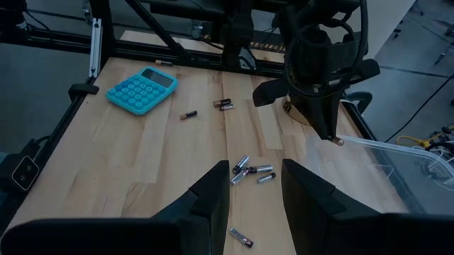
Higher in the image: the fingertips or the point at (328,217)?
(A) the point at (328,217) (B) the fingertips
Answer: (B) the fingertips
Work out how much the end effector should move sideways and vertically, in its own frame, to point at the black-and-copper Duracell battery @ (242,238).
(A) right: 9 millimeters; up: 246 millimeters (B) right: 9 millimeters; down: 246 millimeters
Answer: (B) right: 9 millimeters; down: 246 millimeters
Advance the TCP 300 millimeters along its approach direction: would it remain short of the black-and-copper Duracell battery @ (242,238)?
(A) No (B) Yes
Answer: (A) No
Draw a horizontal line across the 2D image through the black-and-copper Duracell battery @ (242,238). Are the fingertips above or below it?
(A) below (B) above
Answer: (B) above
